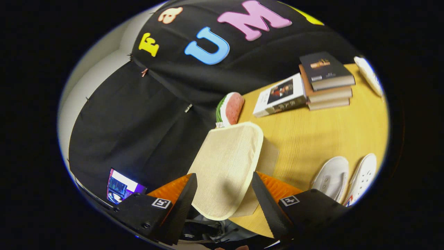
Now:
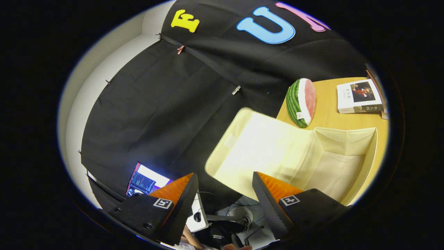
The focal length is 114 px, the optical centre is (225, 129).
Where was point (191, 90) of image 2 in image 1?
[151, 109]
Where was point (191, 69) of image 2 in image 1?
[152, 91]
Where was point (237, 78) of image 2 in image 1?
[188, 97]
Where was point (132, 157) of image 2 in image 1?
[108, 165]
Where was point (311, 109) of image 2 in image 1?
[230, 118]
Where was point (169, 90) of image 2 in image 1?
[134, 109]
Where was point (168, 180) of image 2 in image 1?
[136, 184]
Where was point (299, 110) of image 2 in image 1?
[221, 120]
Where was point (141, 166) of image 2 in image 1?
[114, 172]
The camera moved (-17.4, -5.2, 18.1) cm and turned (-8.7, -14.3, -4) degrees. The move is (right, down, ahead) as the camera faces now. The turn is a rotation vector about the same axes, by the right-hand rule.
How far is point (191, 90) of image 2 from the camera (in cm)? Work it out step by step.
Match in image 1: (151, 109)
Lens distortion: too large to triangulate
Depth ≈ 78.9 cm
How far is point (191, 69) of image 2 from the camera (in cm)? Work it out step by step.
Match in image 1: (152, 91)
Lens distortion: too large to triangulate
Depth ≈ 78.0 cm
